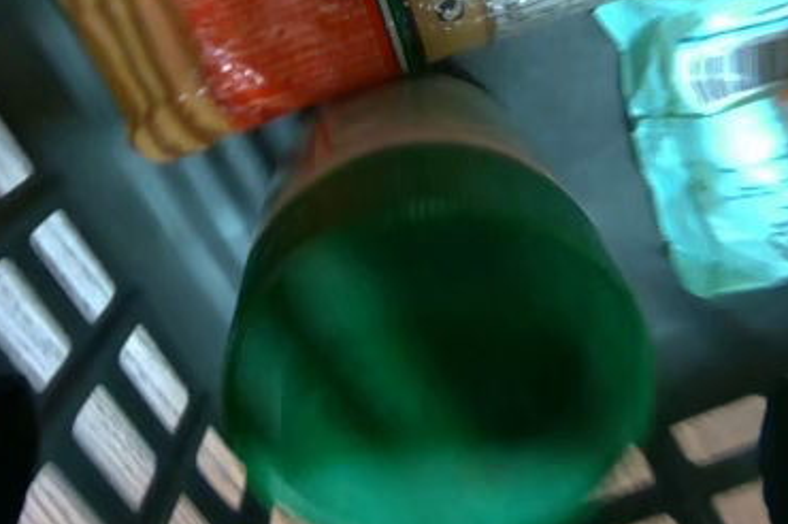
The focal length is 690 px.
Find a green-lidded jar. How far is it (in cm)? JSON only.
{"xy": [437, 403], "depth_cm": 9.4}
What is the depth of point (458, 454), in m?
0.097
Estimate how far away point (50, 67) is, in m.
0.164
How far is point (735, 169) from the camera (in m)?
0.162
